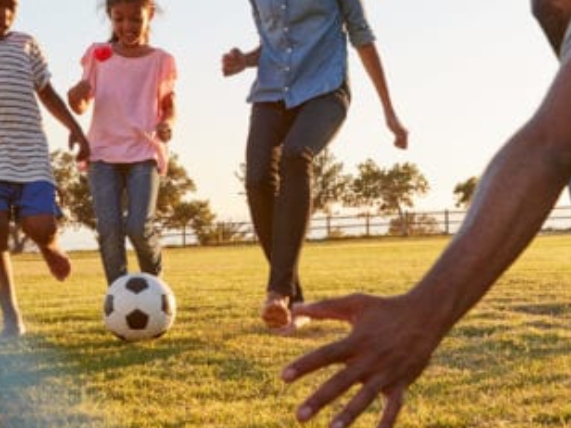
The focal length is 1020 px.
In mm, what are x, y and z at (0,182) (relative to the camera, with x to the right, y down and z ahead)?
(-1508, -173, 5851)

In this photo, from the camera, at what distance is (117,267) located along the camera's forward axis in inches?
240

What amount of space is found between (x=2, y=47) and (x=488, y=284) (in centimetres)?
477

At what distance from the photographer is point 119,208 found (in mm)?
6127

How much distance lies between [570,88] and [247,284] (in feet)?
32.8

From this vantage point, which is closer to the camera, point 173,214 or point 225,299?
point 225,299

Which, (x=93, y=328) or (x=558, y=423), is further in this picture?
(x=93, y=328)

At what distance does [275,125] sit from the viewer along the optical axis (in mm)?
5479

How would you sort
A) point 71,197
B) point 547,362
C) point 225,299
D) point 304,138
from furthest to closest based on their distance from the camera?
1. point 71,197
2. point 225,299
3. point 304,138
4. point 547,362

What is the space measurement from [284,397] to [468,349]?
1.40 metres

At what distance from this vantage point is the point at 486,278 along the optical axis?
158cm

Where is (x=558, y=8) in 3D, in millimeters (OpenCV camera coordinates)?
(627, -475, 2290)

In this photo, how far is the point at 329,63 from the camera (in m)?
5.40

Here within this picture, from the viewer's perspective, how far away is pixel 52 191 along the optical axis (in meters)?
6.01

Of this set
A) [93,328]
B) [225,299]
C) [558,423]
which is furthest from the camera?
[225,299]

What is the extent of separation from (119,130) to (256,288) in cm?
472

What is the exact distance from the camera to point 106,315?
5.48 meters

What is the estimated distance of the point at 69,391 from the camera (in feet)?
13.1

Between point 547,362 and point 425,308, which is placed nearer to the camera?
point 425,308

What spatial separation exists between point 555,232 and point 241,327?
4043 cm

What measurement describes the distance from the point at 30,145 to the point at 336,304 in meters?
4.63

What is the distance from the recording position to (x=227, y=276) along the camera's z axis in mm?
14004

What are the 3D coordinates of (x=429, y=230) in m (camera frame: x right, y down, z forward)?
(7.18, 0.84, 50.91)
